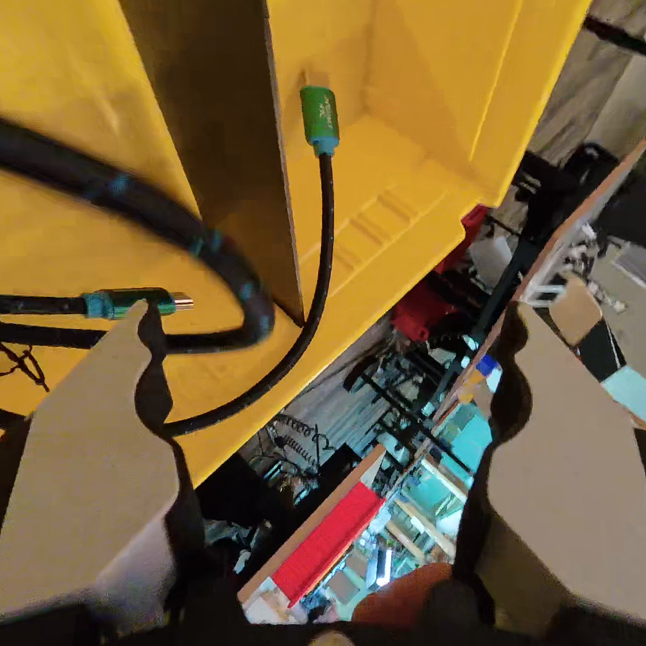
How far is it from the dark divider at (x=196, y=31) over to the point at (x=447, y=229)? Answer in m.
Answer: 0.175 m.
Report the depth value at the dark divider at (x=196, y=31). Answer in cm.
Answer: 13.3 cm.
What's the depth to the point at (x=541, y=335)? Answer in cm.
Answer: 11.1 cm.
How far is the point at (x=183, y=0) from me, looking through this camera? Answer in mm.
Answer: 128 mm.
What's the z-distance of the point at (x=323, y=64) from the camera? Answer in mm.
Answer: 248 mm.
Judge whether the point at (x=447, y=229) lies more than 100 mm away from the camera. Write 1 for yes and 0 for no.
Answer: 1
